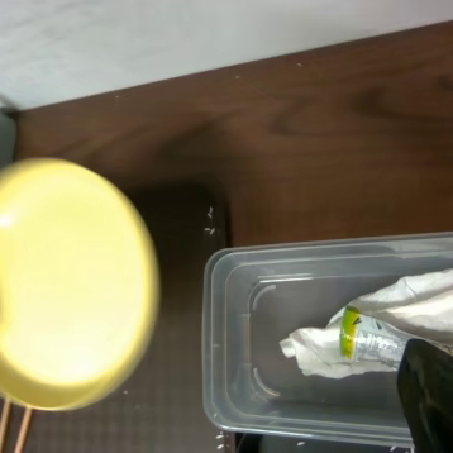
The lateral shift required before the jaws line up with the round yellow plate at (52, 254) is 11 centimeters left.
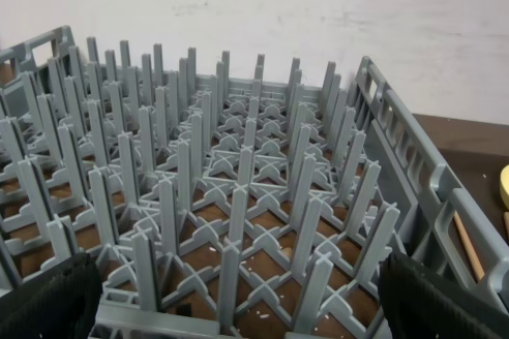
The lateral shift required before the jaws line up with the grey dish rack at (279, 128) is 6 centimeters right.
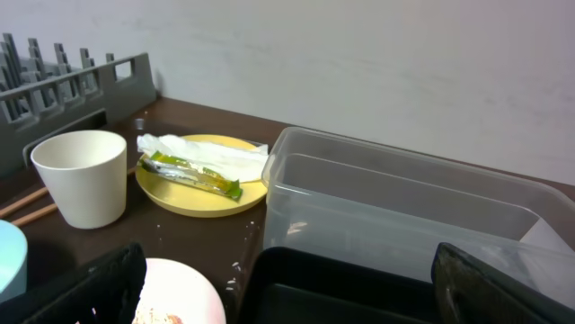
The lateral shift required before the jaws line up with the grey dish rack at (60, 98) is 31 centimeters left.
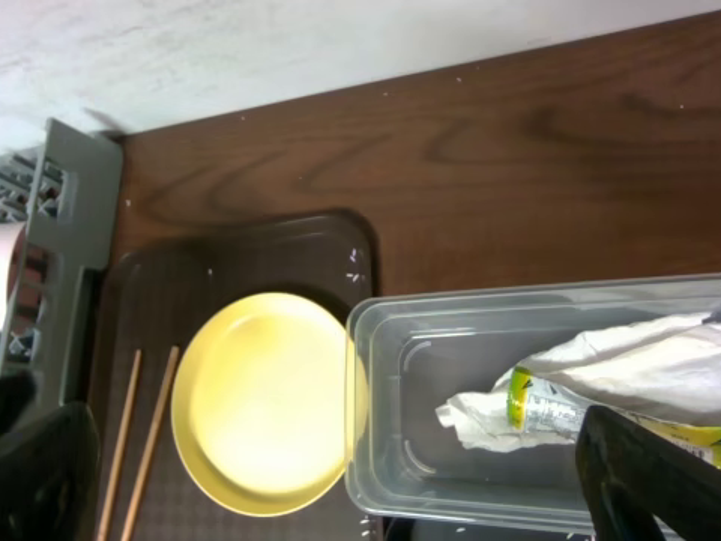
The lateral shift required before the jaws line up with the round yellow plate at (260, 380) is 7 centimeters left.
